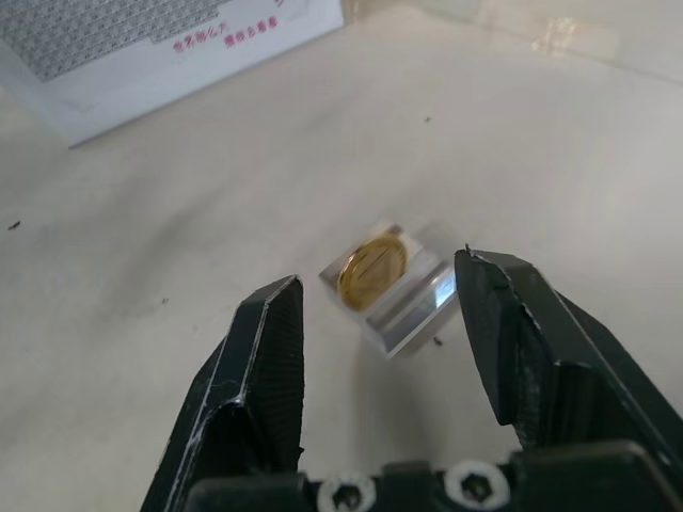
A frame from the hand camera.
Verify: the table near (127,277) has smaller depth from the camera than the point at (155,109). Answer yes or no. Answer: yes
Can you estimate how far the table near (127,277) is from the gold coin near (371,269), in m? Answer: approx. 0.090 metres
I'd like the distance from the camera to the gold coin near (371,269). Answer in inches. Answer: approx. 4.9 inches
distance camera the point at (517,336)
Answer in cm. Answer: approx. 7.0 centimetres
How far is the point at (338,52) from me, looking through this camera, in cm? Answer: approx. 21.9 centimetres
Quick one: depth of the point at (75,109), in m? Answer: approx. 0.200 metres
